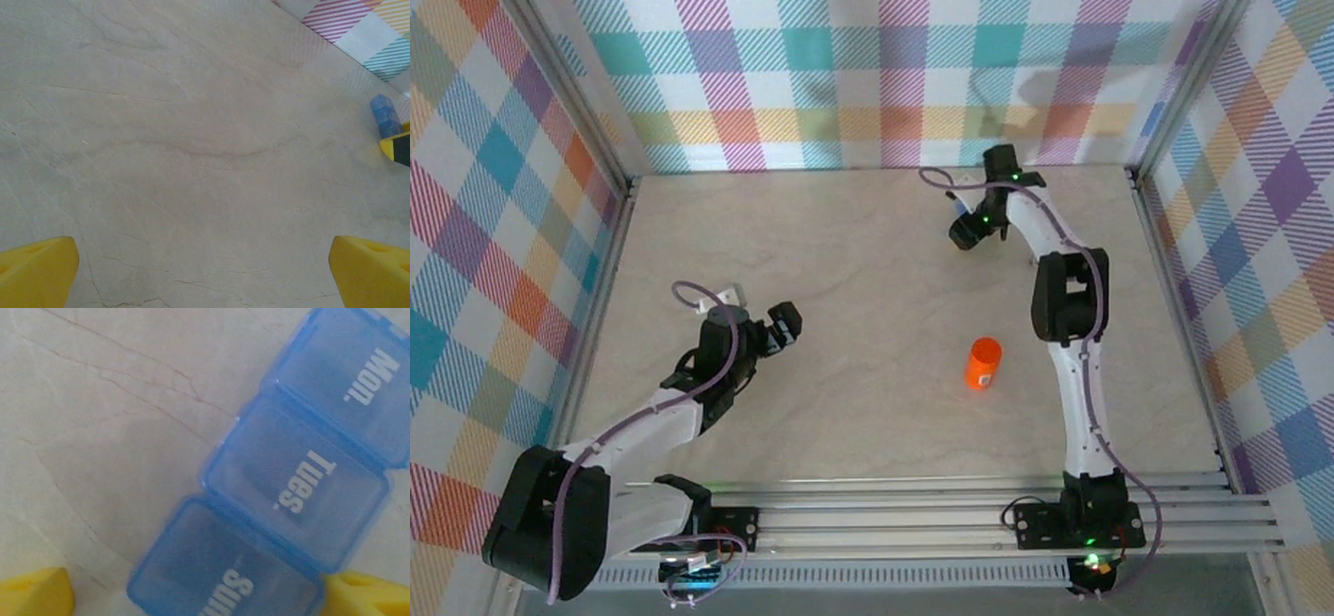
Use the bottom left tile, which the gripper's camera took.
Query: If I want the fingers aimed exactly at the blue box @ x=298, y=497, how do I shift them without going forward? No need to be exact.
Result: The move is 27 mm right and 27 mm up.
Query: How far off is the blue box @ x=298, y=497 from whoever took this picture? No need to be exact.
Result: Its depth is about 83 mm.
